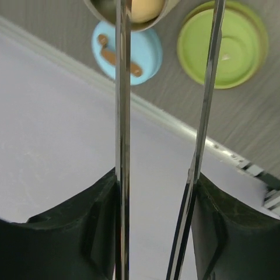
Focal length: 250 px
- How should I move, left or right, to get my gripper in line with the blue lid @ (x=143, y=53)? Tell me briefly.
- left
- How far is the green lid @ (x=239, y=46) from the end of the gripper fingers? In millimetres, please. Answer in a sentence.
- That's about 228 millimeters.
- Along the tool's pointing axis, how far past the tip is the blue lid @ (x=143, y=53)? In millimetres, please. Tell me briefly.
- Approximately 242 millimeters.
